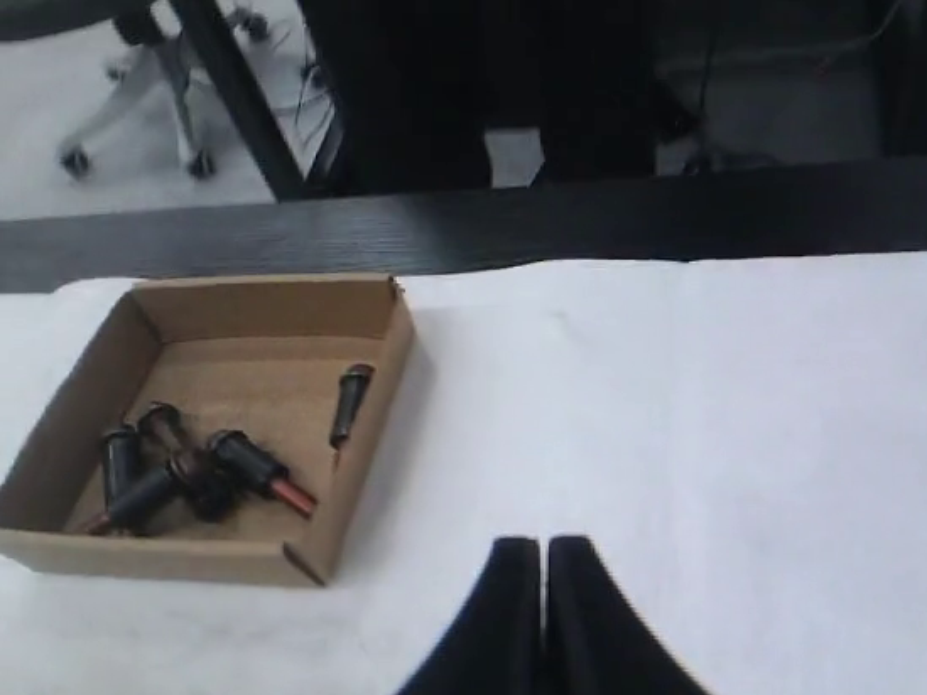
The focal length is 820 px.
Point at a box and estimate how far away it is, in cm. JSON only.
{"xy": [188, 557], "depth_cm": 34.5}
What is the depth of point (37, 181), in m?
1.857
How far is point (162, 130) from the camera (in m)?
1.904
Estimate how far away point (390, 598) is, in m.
0.342
